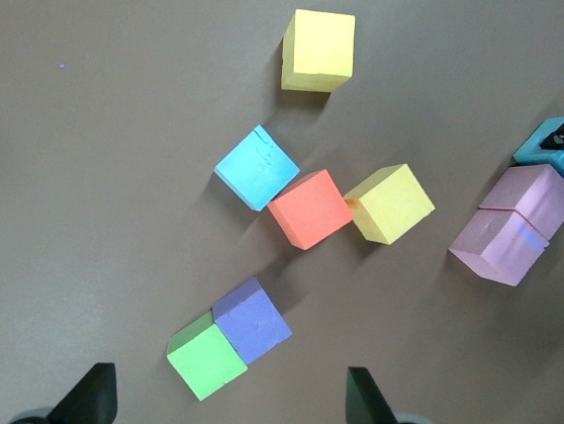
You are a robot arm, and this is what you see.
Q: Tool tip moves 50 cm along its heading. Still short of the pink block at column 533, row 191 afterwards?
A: nope
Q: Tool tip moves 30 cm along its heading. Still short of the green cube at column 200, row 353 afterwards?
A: nope
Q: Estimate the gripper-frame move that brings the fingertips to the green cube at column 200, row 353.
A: left: 4.7 cm, down: 7.3 cm, forward: 22.5 cm
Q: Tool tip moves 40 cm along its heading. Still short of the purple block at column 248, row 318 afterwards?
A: nope
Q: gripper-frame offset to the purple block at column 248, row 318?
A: right: 0.1 cm, down: 3.8 cm, forward: 23.1 cm
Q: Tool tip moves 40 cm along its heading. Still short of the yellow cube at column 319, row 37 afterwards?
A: nope
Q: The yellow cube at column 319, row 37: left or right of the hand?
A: right
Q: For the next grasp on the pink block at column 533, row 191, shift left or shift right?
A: right
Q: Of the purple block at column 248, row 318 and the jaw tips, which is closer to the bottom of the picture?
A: the jaw tips
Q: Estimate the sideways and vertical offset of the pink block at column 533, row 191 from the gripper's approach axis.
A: right: 31.6 cm, up: 9.1 cm
